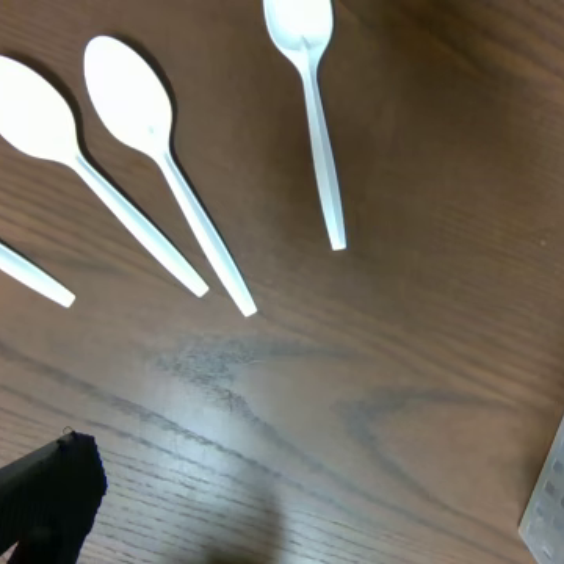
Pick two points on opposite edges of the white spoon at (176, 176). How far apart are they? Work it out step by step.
Actual size ≈ 17.0 cm
Endpoints: (94, 38), (256, 310)
Apparent size = √((256 - 94)² + (310 - 38)²) = 317 px
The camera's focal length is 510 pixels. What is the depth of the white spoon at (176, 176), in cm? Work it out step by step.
Distance from the camera = focal length · actual size / apparent size = 510 · 17.0 / 317 = 27.4 cm
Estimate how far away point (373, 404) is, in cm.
30.0
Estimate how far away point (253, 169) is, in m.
0.290
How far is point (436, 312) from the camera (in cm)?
30.2
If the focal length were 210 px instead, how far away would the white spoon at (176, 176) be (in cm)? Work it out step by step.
Distance from the camera = focal length · actual size / apparent size = 210 · 17.0 / 317 = 11.3 cm
